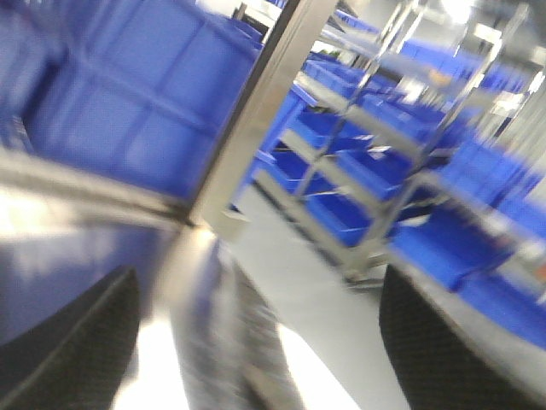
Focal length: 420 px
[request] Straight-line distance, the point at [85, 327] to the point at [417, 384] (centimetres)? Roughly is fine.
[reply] approximately 7 cm
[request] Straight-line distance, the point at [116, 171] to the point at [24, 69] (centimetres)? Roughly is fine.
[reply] approximately 21 cm
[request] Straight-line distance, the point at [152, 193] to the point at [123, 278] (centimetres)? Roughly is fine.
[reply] approximately 70 cm
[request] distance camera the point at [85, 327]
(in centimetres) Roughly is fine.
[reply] approximately 8 cm
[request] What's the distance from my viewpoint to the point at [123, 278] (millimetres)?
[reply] approximately 105 mm
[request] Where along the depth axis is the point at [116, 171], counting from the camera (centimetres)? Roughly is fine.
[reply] approximately 75 cm
